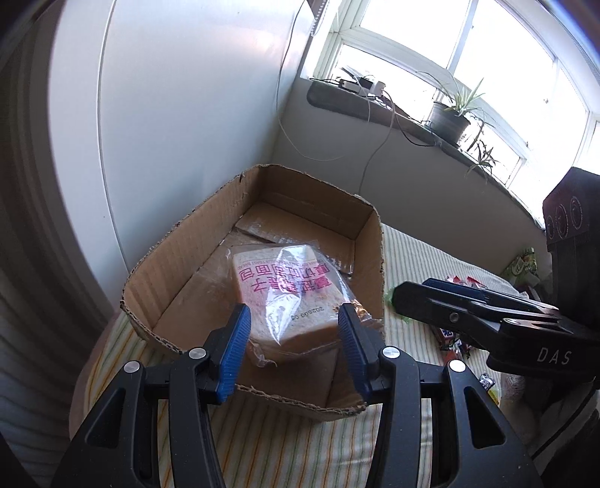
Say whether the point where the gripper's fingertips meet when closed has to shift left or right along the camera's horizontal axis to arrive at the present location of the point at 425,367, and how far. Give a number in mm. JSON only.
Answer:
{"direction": "right", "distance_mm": 47}

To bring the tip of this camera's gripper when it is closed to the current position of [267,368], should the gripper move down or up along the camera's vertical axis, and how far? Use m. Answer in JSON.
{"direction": "down", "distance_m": 0.057}

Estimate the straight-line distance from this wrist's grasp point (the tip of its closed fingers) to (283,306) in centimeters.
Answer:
1.9

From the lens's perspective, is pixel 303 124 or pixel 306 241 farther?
pixel 303 124

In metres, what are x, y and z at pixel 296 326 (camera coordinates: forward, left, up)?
(0.137, 0.000, -0.048)

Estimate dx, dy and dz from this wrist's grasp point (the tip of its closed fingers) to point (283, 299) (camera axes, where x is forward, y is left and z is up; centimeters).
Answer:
(2.1, 0.8, 0.1)

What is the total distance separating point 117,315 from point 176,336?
61 mm

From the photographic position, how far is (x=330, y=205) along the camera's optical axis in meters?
0.31

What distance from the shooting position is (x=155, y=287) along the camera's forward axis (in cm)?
14.8

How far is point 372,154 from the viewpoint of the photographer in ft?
2.04

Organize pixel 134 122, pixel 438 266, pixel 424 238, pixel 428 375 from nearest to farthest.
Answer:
1. pixel 428 375
2. pixel 134 122
3. pixel 438 266
4. pixel 424 238

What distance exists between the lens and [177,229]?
163mm

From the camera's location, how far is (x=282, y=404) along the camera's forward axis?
0.10 m

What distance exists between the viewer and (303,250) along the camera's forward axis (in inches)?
7.91

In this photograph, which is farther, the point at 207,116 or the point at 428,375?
the point at 207,116

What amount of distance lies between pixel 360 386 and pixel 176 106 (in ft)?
0.77

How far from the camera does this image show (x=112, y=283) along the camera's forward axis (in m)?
0.14

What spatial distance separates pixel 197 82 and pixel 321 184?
0.20 metres

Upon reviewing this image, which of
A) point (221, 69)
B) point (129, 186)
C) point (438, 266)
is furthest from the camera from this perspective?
point (438, 266)

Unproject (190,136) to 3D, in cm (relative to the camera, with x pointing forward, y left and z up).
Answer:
(20.8, 11.3, 12.1)

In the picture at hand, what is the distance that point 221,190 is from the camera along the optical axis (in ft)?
0.71

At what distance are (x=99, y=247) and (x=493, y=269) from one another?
1.25 meters

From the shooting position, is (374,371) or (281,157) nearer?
(374,371)

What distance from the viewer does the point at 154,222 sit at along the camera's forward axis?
20.1 cm

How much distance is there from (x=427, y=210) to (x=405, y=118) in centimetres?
31.5

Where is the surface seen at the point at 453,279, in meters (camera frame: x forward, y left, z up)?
(0.323, -0.267, -0.050)

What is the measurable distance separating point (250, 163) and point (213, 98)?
0.890 feet
